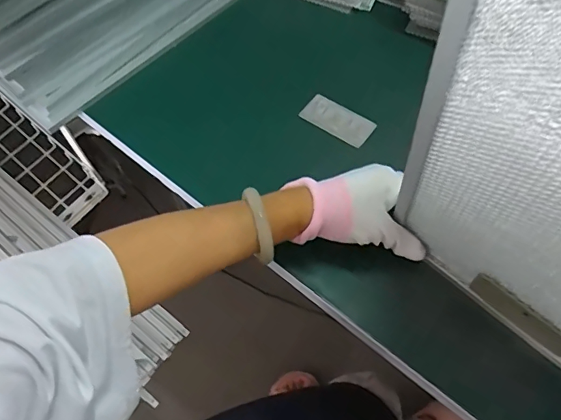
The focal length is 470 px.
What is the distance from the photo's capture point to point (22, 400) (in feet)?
0.844

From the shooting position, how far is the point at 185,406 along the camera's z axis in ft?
2.857

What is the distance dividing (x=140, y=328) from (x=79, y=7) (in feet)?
1.167

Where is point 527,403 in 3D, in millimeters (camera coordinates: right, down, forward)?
(224, 176, 432)

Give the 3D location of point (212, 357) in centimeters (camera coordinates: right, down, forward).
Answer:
(-12.7, 27.7, 88.9)

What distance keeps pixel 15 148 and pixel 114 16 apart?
1.223ft

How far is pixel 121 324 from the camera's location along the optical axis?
1.092 ft

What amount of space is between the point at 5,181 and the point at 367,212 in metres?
0.638

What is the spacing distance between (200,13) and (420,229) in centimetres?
40.3

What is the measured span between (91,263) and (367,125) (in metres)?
0.329

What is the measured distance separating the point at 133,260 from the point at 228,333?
1.965 feet

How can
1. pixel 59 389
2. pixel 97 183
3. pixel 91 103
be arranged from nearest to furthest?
1. pixel 59 389
2. pixel 91 103
3. pixel 97 183

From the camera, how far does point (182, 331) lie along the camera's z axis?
1.969ft

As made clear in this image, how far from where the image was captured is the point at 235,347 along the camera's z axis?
907 millimetres

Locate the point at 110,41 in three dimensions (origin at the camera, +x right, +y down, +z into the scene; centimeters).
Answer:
(-19.0, -18.8, 53.1)

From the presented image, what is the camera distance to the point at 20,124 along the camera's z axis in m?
0.772

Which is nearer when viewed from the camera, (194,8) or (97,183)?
(194,8)

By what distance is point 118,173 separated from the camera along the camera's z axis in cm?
122.0

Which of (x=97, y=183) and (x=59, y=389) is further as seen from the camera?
(x=97, y=183)

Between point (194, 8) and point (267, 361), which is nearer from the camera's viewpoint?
point (194, 8)

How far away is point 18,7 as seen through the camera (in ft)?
1.385

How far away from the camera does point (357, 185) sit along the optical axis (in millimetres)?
402

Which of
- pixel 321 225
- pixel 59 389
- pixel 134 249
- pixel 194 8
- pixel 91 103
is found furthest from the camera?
pixel 194 8
